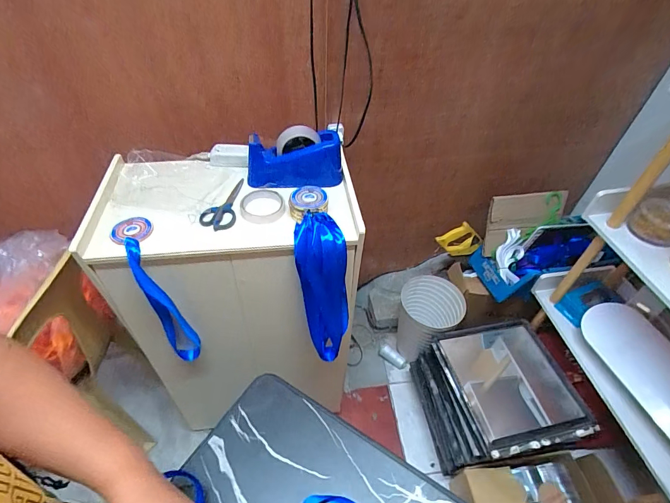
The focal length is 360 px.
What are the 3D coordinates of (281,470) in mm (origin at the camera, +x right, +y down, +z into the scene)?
(-80, 326, 537)

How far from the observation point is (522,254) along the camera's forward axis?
49.48 inches

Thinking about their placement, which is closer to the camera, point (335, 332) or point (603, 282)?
point (335, 332)

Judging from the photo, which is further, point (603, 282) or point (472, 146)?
point (472, 146)

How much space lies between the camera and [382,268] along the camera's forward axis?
1525mm

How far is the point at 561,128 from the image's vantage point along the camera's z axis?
4.273 feet

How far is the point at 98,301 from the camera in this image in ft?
3.103

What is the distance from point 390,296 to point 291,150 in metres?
0.943

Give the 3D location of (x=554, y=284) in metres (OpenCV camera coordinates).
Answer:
(0.684, 0.104, 1.126)

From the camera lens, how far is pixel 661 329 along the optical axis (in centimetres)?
100.5

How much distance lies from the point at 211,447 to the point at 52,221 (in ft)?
3.572

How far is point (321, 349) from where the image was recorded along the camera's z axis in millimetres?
843

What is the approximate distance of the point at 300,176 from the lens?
0.829 m

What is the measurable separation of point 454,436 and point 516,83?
43.45 inches

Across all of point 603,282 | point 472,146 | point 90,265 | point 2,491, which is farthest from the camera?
point 472,146

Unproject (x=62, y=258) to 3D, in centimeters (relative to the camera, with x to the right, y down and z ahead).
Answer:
(-64.0, 1.7, 84.7)

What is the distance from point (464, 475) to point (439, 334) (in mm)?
397

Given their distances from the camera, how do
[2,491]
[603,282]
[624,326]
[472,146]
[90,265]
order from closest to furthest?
[2,491]
[90,265]
[624,326]
[603,282]
[472,146]

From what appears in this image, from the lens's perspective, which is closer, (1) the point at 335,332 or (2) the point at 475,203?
(1) the point at 335,332

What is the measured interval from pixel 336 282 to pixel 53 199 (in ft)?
3.413

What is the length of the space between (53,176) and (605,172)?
1.995 m

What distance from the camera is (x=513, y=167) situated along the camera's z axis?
4.482 feet

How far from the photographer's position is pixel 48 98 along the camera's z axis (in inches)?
40.01
